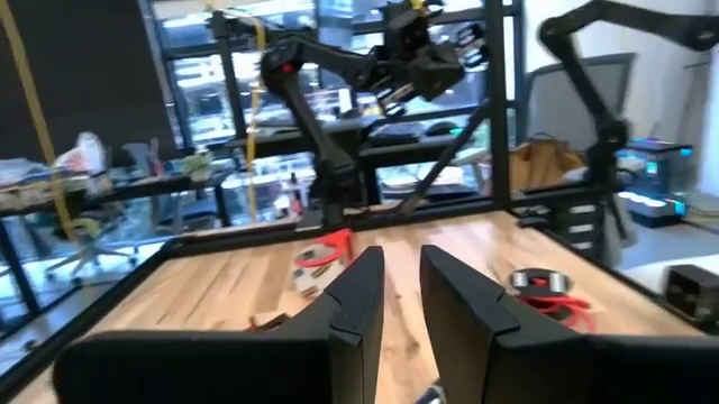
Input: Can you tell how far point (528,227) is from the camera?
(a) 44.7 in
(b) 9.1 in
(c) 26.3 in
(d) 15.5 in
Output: (c) 26.3 in
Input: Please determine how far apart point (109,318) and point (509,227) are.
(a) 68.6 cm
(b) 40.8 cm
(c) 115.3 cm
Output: (a) 68.6 cm
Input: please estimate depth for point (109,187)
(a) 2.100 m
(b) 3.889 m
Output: (a) 2.100 m
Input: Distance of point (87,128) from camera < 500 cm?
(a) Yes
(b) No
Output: (a) Yes
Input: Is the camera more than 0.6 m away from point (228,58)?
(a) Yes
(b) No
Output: (a) Yes
